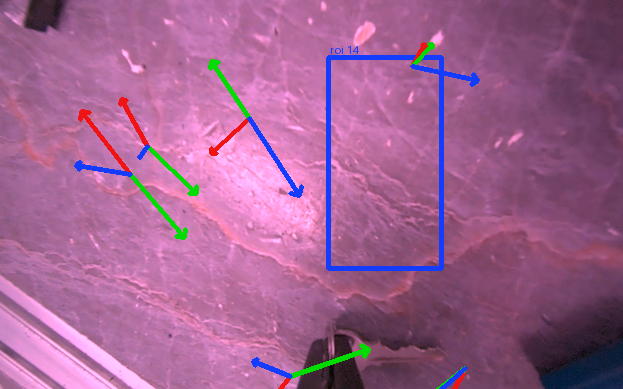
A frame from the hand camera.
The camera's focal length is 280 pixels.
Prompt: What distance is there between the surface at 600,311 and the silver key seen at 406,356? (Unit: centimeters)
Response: 5.8 centimetres

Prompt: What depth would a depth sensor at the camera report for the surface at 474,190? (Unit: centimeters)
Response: 7.7 centimetres

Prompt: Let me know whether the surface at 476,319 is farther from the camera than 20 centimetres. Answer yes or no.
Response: no

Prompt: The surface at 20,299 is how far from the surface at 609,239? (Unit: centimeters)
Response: 23.0 centimetres

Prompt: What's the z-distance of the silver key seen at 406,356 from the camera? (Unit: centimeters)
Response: 9.4 centimetres

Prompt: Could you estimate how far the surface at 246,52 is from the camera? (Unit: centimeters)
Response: 8.6 centimetres

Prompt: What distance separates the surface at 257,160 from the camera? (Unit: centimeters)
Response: 9.3 centimetres

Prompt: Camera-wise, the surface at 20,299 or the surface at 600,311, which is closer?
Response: the surface at 600,311

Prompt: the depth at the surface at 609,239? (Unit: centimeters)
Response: 7.1 centimetres

